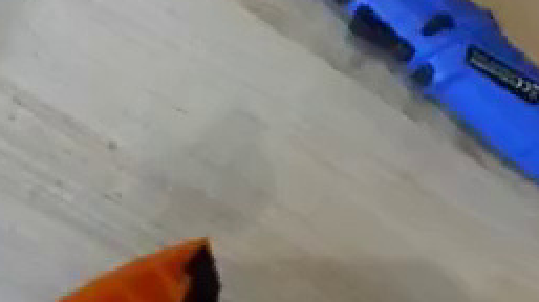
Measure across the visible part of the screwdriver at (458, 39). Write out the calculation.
Real size: about 5.3 cm
Endpoints: (419, 87), (485, 8)
Size in pixels = sqrt((485 - 419)^2 + (87 - 8)^2) = 103 px
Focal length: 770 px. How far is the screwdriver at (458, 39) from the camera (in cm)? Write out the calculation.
Distance = focal length * real size / size in pixels = 770 * 5.3 / 103 = 39.6 cm
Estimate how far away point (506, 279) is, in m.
0.429
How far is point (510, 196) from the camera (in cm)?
43.4
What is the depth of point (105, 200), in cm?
36.9
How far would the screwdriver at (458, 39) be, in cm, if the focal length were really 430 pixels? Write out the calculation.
Distance = focal length * real size / size in pixels = 430 * 5.3 / 103 = 22.1 cm
